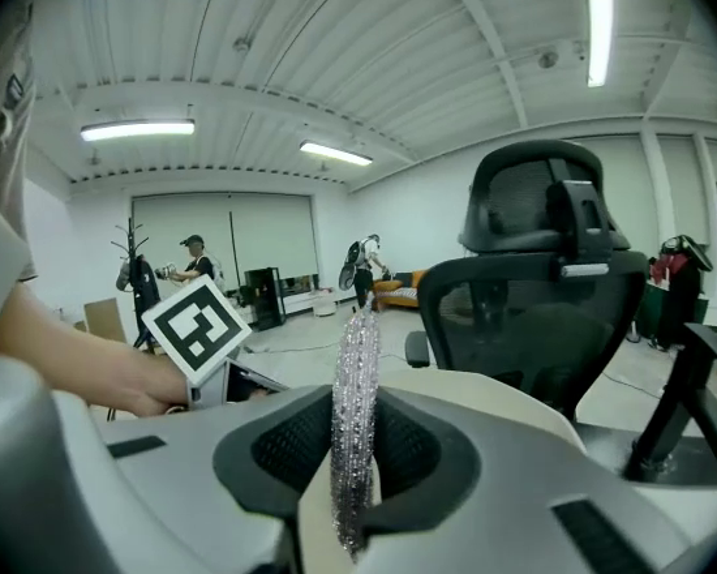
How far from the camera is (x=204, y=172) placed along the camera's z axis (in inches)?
101.62

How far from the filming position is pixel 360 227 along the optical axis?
4.714 m

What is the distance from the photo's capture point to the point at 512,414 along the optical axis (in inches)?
7.05

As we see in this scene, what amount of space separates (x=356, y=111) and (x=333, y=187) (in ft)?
7.808

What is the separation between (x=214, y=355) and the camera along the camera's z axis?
5.10 inches

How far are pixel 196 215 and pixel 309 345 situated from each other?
9.958ft

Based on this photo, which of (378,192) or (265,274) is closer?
(265,274)

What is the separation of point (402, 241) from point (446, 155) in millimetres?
1841

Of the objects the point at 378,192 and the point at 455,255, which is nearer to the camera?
the point at 455,255

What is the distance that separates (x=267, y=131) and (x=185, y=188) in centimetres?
176.4

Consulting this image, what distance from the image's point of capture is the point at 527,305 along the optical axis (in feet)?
0.910

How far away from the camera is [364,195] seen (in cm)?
443.8

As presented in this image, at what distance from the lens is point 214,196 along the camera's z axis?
2.926m

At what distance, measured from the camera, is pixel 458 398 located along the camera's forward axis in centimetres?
24.1

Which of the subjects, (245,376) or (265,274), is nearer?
(245,376)

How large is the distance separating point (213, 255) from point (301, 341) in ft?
7.607

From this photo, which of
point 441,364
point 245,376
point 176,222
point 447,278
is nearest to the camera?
point 245,376

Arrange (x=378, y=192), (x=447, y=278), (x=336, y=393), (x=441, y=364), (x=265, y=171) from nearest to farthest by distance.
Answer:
(x=336, y=393) < (x=447, y=278) < (x=441, y=364) < (x=265, y=171) < (x=378, y=192)

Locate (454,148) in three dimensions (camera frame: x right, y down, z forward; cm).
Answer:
(158.2, -229.0, 267.0)

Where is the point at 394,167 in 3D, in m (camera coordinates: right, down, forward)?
(0.724, -2.394, 3.567)

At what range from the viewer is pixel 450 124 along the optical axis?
231.0cm

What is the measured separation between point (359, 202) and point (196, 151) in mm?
3503

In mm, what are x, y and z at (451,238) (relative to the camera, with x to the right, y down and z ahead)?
(1632, -859, 3210)
